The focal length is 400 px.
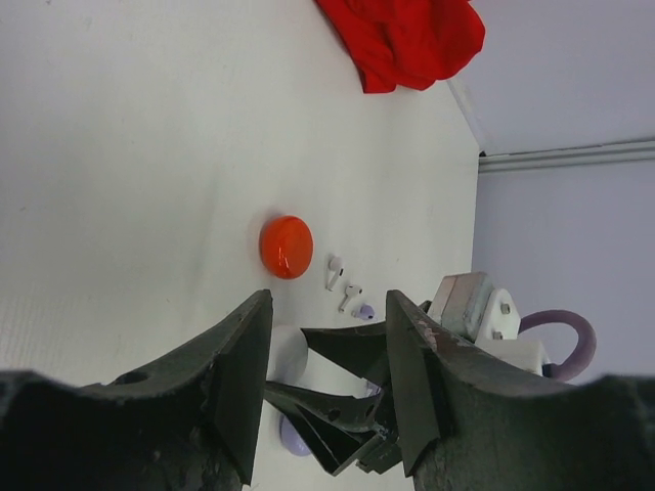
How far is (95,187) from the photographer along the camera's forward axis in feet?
0.642

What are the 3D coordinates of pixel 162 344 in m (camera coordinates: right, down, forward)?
(-0.099, 0.057, 0.228)

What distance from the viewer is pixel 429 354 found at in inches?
3.47

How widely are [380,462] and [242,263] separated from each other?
15.8 cm

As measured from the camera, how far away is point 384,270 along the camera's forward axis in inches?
18.89

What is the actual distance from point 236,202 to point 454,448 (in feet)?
0.770

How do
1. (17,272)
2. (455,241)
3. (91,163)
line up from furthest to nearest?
(455,241) > (91,163) > (17,272)

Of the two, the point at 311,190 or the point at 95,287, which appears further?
the point at 311,190

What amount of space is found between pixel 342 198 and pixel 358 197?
0.035 m

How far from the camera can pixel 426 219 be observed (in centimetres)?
60.4

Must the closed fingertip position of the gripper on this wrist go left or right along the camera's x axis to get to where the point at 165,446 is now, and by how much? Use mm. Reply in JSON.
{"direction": "left", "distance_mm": 21}

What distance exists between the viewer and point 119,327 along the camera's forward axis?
0.207 meters

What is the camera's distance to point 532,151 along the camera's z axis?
882 millimetres

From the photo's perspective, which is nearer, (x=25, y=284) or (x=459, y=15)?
(x=25, y=284)

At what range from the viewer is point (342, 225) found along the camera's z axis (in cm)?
39.5

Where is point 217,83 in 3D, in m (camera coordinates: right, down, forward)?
(-0.076, -0.105, 0.259)

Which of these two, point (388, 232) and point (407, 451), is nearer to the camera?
point (407, 451)

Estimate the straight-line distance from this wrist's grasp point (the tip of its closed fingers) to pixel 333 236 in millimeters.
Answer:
235

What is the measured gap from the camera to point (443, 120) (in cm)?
67.3

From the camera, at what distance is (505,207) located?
2.968 ft

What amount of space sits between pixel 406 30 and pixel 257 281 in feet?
0.946

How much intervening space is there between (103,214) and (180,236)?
47 mm

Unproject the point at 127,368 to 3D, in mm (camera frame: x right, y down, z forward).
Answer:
(-110, 66, 211)

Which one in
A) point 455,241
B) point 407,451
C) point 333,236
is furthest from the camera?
point 455,241

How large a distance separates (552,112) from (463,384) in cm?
80.5

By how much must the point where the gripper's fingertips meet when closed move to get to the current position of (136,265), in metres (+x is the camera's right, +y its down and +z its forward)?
(-0.104, -0.008, 0.065)

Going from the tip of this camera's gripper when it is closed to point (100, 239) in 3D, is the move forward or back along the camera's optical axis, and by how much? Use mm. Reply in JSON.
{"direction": "forward", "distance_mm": 49}
